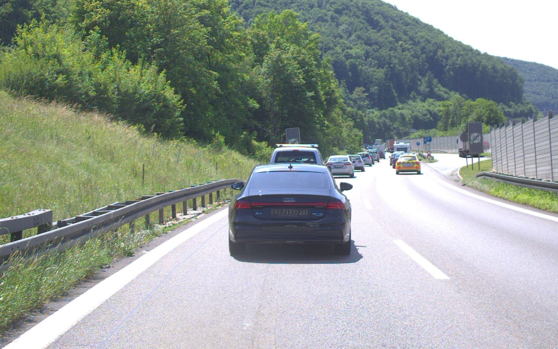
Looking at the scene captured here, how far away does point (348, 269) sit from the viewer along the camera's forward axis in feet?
47.5

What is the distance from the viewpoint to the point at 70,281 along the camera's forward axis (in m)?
11.3

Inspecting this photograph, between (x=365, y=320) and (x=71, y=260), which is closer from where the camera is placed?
(x=365, y=320)

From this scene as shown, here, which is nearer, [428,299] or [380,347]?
[380,347]

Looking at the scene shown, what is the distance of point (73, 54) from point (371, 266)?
165 feet

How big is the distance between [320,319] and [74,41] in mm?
60927

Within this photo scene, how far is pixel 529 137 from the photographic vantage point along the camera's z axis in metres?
50.3

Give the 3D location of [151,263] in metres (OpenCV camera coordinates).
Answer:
(-1.82, 1.26, 15.09)

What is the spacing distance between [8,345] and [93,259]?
4125 millimetres

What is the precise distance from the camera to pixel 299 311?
1048 centimetres

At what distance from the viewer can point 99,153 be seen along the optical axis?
37.8 m

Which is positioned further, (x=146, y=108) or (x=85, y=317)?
(x=146, y=108)

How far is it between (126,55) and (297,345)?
61129 millimetres

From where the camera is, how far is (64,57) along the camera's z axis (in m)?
62.7

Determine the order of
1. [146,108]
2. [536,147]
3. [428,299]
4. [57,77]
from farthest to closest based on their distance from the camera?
[146,108], [57,77], [536,147], [428,299]

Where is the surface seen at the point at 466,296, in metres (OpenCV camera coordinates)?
(2.08, 1.34, 11.73)

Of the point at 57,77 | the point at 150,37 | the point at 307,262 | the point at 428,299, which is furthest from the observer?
the point at 150,37

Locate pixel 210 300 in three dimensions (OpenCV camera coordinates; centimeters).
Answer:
(-74, 134, 1139)

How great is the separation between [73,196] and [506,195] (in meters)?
18.1

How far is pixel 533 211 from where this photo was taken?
29087mm

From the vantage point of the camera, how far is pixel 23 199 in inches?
958

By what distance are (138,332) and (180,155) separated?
43379 mm

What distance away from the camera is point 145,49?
74863 millimetres
